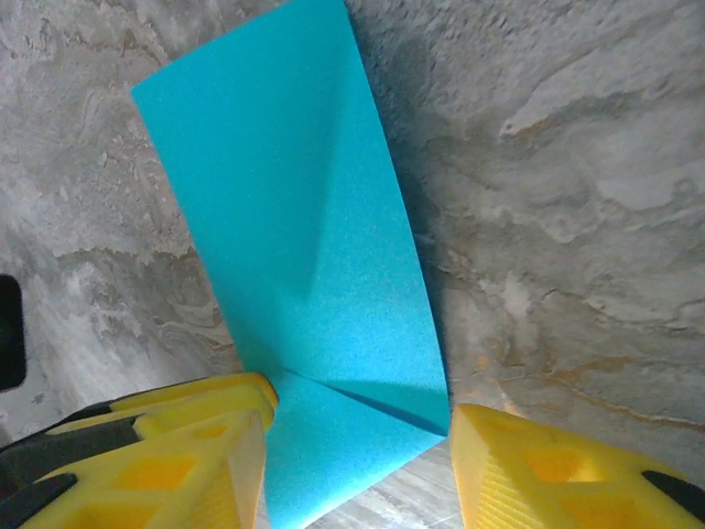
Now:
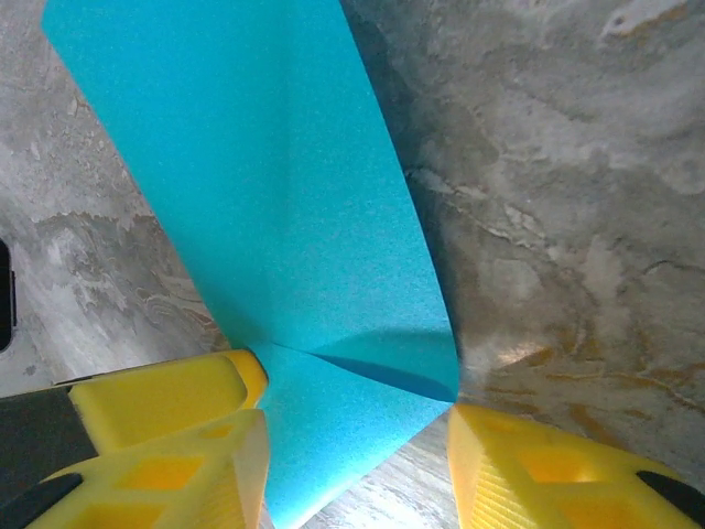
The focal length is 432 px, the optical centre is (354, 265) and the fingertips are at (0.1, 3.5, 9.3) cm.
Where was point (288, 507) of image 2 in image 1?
[290, 515]
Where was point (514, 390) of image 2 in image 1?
[464, 393]
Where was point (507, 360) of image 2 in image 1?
[456, 369]
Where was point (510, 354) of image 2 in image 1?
[458, 363]
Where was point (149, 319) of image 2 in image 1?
[162, 344]
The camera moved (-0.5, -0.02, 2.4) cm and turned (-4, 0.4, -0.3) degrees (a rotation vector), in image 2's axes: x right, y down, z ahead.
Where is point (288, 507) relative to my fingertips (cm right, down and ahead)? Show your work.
Match in image 1: (290, 515)
Lens distortion: small
With the camera's turn undone = (290, 515) rotated by (4, -0.4, 0.3) degrees = (288, 476)
Parallax in y = 476 - 507 = -31 px
Pixels from centre = 476 - 265 = 211 px
Depth = (focal length · move down - pixels from centre · move ahead) / parallax = (432 · (-0.02) - 211 · 2.4) / (-31) = (-8.64 - 506.4) / (-31) = -515.04 / (-31) = 16.6 cm
Right of the camera = (x - centre x) · depth / focal length = (288 - 354) · 16.6 / 432 = -2.5 cm
Down from the camera = (y - centre y) · depth / focal length = (507 - 265) · 16.6 / 432 = 9.3 cm
Offset = (right, down, depth) - fingertips = (-2.5, 9.3, 16.6) - (0.1, 3.5, 9.3) = (-2.6, 5.8, 7.3) cm
Would the fingertips close on that exact spot? no
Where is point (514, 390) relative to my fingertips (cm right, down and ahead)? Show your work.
Match in image 1: (464, 393)
Lens distortion: small
With the camera's turn undone = (464, 393) rotated by (4, -0.4, 0.3) degrees = (458, 361)
Parallax in x = 458 - 514 = -56 px
Pixels from centre = 458 - 354 = 104 px
Depth = (focal length · move right - pixels from centre · move ahead) / parallax = (432 · (-0.5) - 104 · 2.4) / (-56) = (-216 - 249.6) / (-56) = -465.6 / (-56) = 8.3 cm
Right of the camera = (x - centre x) · depth / focal length = (514 - 354) · 8.3 / 432 = 3.1 cm
Down from the camera = (y - centre y) · depth / focal length = (390 - 265) · 8.3 / 432 = 2.4 cm
Offset = (right, down, depth) - fingertips = (3.1, 2.4, 8.3) - (0.1, 3.5, 9.3) = (3.0, -1.1, -1.0) cm
Would the fingertips close on that exact spot? maybe
